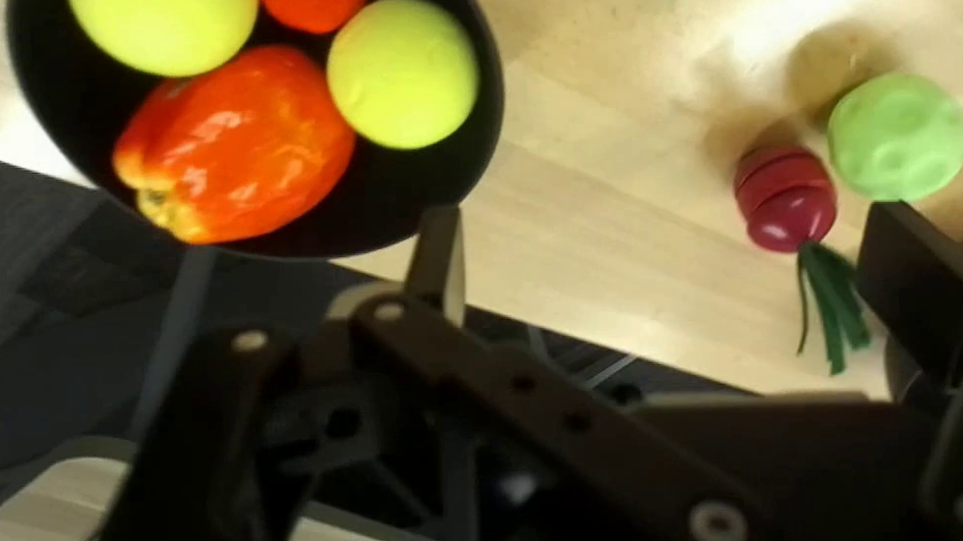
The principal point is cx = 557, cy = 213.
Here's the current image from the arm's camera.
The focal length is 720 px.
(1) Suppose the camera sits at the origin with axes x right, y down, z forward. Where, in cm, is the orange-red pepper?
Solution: (-11.9, -2.5, 27.6)
